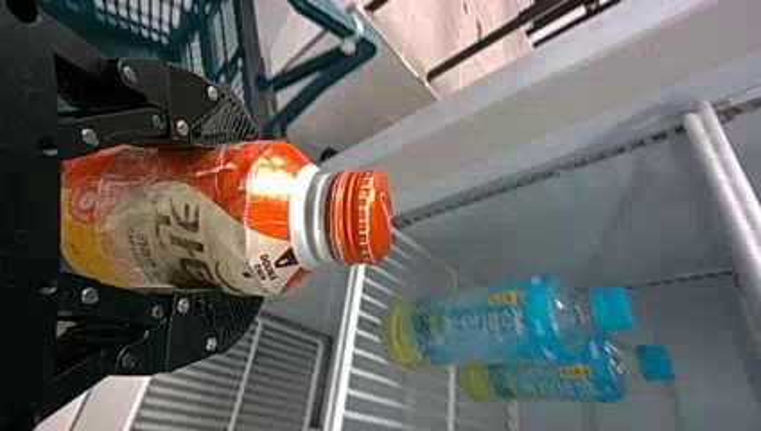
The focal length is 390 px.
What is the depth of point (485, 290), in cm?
32.4
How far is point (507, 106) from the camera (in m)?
0.30
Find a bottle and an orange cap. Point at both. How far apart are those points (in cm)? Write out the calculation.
Bottle: at (225, 218), depth ≈ 12.8 cm
Orange cap: at (359, 211), depth ≈ 12.7 cm
Difference in the image plane ≈ 4.4 cm
Depth difference = 12.8 − 12.7 = 0.1 cm
Straight-line distance = √(difference in the image plane² + depth difference²) = √(4.4² + 0.1²) = 4.4 cm
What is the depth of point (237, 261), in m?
0.13
